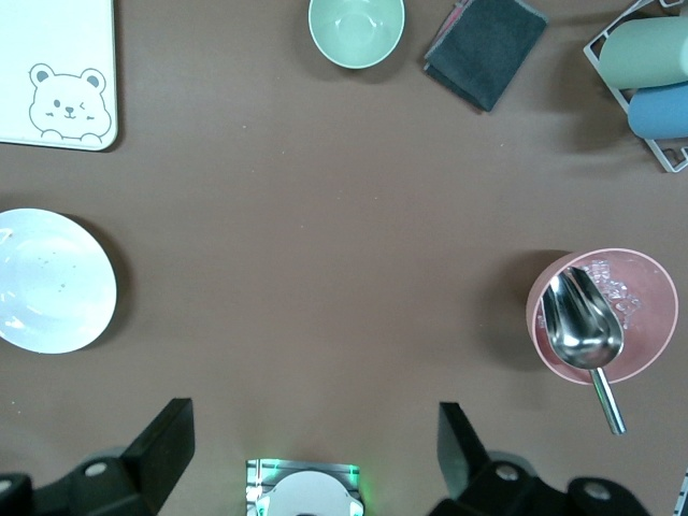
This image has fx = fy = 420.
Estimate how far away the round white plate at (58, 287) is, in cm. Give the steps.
True size ≈ 21.8 cm
Edge pixels: (58, 214), (58, 353)
Size in the image = 353 − 214 = 139 px
Depth = focal length × true size / size in the image = 420 × 21.8 / 139 = 65.9 cm
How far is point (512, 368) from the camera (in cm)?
67.8
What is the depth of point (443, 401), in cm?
69.2
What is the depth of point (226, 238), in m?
0.632
